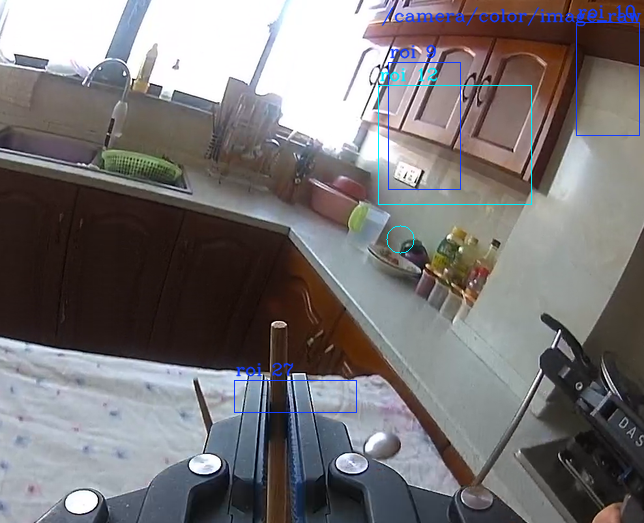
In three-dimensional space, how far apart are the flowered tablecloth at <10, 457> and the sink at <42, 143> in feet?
4.7
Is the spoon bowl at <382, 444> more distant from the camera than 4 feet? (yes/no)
No
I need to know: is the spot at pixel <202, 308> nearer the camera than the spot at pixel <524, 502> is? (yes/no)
No
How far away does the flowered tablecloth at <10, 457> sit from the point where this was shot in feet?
1.0
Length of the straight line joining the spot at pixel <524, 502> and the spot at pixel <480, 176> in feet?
4.1
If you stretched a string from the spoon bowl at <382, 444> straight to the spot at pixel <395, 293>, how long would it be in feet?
2.3
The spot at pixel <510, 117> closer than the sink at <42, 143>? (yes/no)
Yes
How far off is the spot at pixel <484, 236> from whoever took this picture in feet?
4.6
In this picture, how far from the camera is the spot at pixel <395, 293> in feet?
4.1
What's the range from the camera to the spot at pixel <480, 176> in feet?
4.9
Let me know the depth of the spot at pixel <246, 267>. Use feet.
4.7
